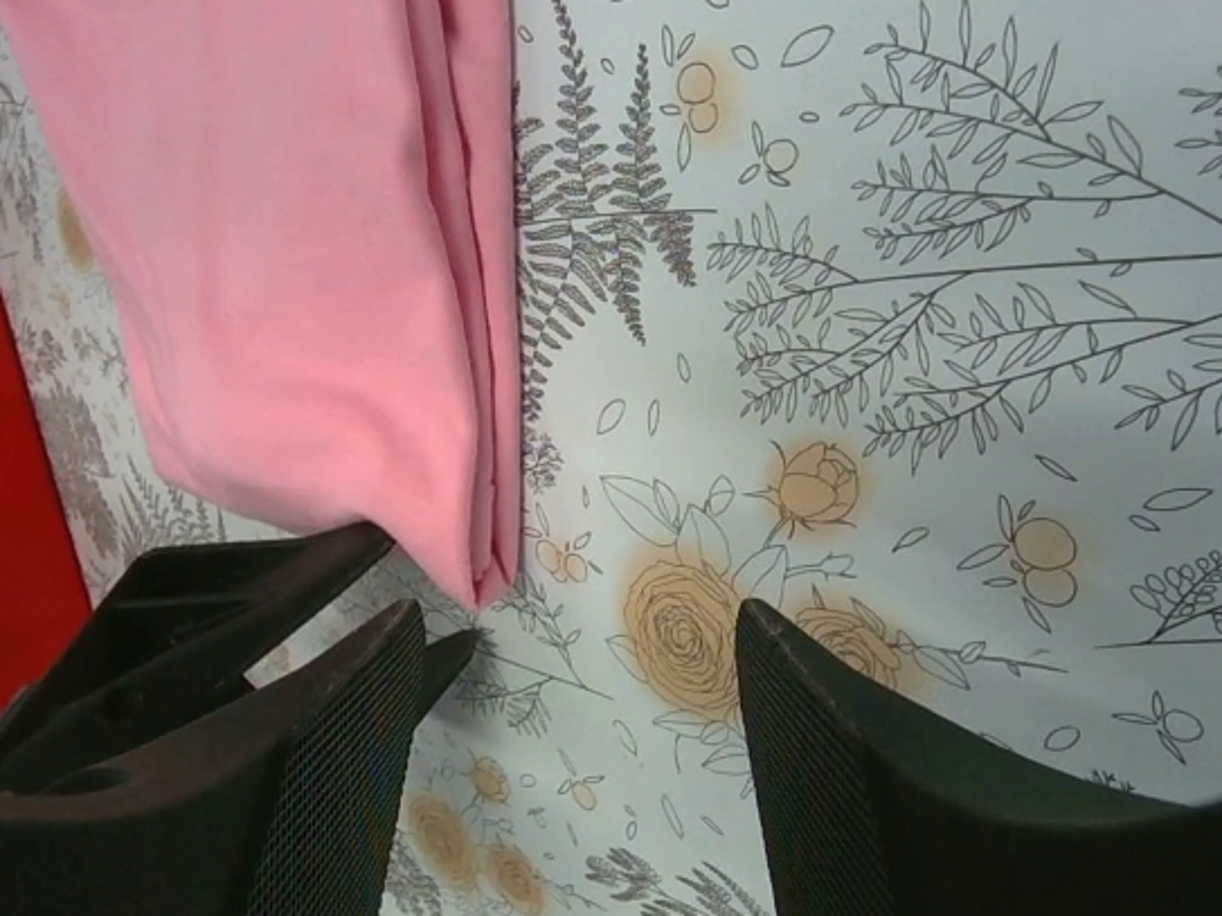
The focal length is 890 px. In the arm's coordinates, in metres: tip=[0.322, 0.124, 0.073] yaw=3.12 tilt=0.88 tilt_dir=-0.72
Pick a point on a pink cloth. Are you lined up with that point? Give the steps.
Pink cloth: pixel (277, 133)
Where the gripper would land, going straight down: (773, 520)
Error right in the picture ≈ -0.149 m
Error up in the picture ≈ 0.082 m
Picture right, in the arm's axes = (cos(yaw), sin(yaw)) = (cos(3.12), sin(3.12)) = (-1.000, 0.022)
Picture up, in the arm's axes = (-sin(yaw), cos(yaw)) = (-0.022, -1.000)
Move = error right * picture right + error up * picture up = -0.149 * (-1.000, 0.022) + 0.082 * (-0.022, -1.000) = (0.147, -0.085) m
Target = tip + move = (0.322, 0.124) + (0.147, -0.085) = (0.469, 0.039) m
Distance to move = sqrt(0.147^2 + (-0.085)^2) = 0.170 m
Lined up (within 0.02 m)? 0.170 >= 0.02, so no
